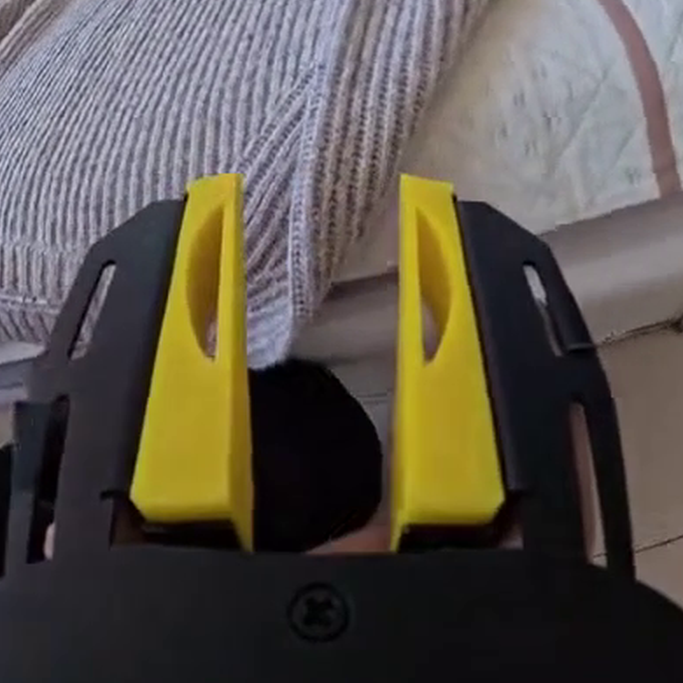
From the viewpoint of this photo, the surface at (669, 147) is 19.6 cm away.
The actual distance between the surface at (144, 442) and the surface at (30, 324) is close to 28.2 cm.
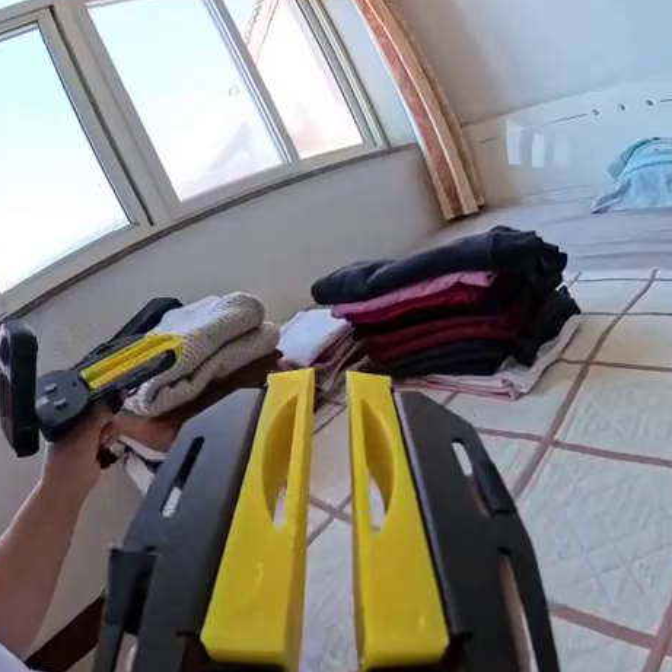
From the viewpoint of this photo, the surface at (448, 626) is 5.4 cm away.
The actual distance between the surface at (309, 223) and the surface at (448, 626) is close to 178.7 cm.
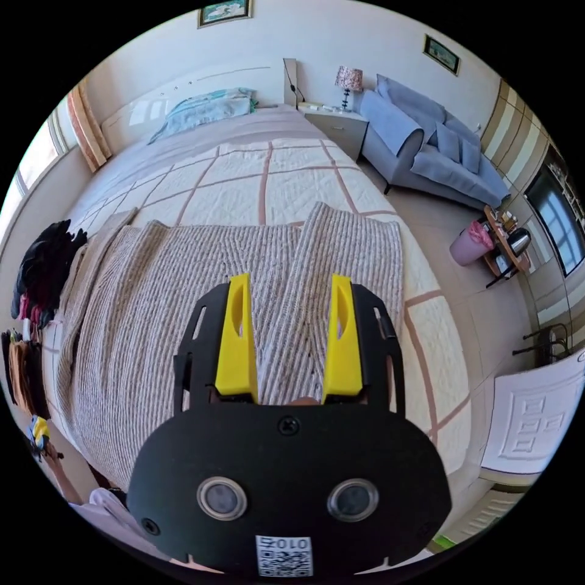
From the viewpoint of this photo, the surface at (362, 245) is 26.2 cm away.
The actual distance between the surface at (362, 245) and the surface at (241, 163) is close to 40.8 cm.
